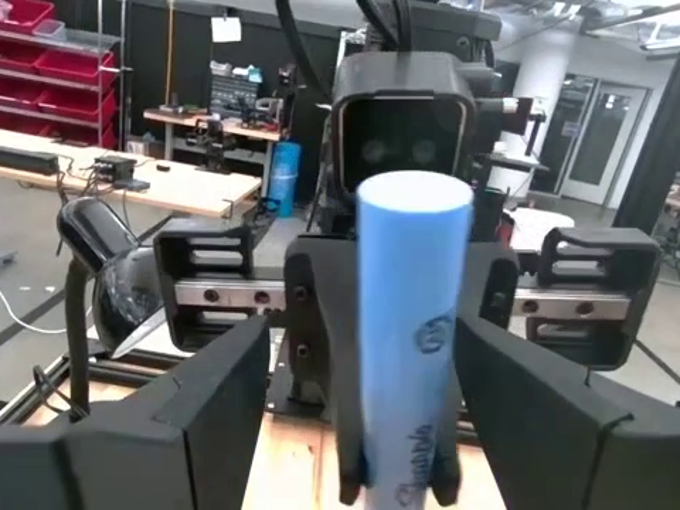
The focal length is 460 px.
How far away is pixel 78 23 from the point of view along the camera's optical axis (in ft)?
14.066

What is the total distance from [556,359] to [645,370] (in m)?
3.480

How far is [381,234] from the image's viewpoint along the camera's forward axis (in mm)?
76

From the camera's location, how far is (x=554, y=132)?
453.9 centimetres

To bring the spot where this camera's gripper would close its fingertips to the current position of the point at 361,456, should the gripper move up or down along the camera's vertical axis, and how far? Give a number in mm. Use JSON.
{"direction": "down", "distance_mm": 28}

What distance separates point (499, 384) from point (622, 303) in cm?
11.3

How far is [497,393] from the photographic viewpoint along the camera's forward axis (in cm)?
8.6

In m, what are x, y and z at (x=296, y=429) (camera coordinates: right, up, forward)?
(-0.063, -0.253, 0.658)

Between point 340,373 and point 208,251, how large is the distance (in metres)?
0.080

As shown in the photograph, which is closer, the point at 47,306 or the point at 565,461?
the point at 565,461

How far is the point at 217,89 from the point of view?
4339mm

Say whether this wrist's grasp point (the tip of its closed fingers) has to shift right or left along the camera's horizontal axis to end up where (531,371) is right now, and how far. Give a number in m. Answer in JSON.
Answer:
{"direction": "right", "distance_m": 0.025}

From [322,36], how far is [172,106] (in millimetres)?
1612

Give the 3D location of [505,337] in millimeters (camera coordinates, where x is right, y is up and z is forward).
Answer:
(32, -16, 91)

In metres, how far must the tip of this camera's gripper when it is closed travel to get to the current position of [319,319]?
0.055

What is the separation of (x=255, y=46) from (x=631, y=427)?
492.6 centimetres

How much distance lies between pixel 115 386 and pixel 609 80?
203.80 inches

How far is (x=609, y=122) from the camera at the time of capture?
4559 millimetres

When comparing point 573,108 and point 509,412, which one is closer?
point 509,412

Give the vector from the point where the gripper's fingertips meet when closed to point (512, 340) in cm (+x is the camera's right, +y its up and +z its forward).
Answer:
(2.7, 0.3, -2.0)

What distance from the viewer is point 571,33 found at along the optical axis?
172.27 inches

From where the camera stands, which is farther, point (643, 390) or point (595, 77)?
point (595, 77)

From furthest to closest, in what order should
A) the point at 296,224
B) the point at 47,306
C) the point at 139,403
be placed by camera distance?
the point at 296,224 → the point at 47,306 → the point at 139,403

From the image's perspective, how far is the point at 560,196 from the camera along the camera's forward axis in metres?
4.678

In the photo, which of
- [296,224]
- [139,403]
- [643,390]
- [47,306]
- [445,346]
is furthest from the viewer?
[296,224]

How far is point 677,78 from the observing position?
0.523m

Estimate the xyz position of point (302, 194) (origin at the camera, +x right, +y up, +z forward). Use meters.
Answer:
(-0.386, 0.609, 4.652)
